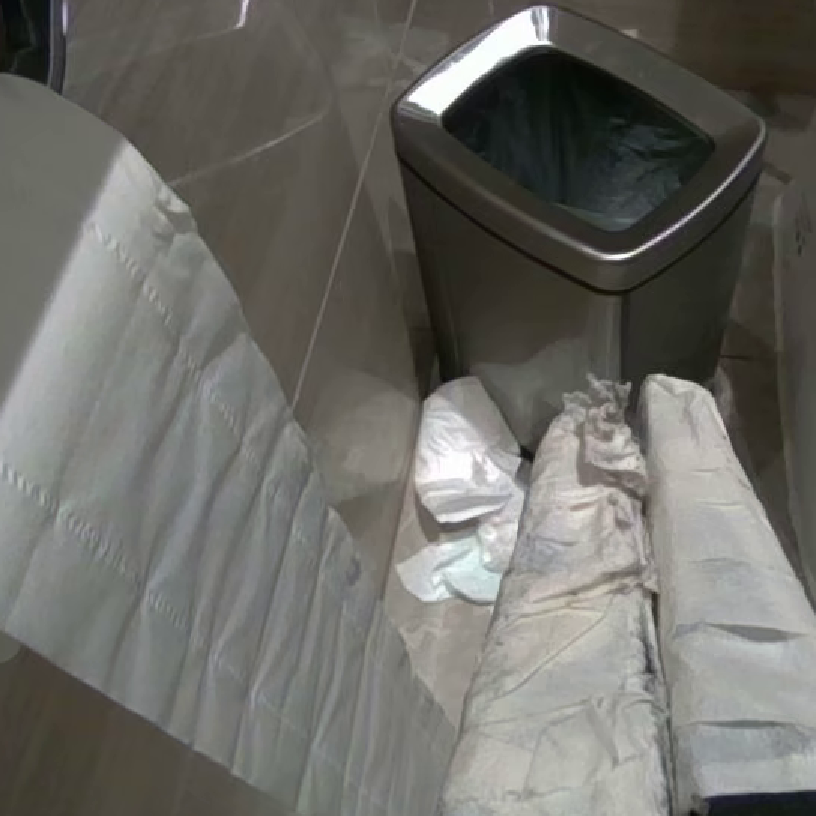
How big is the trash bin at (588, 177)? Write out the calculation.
Real span ~ 28.7 cm
Opposite edges: (553, 7), (630, 381)
Span in pixels = sqrt((630 - 553)**2 + (381 - 7)**2) = 382 px
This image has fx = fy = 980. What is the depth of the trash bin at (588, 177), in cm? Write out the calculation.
Distance = focal length * real span / span in pixels = 980 * 28.7 / 382 = 73.6 cm
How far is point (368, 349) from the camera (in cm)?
72.0
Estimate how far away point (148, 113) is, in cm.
38.4
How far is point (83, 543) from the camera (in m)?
0.20
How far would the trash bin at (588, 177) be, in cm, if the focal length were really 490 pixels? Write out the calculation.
Distance = focal length * real span / span in pixels = 490 * 28.7 / 382 = 36.8 cm
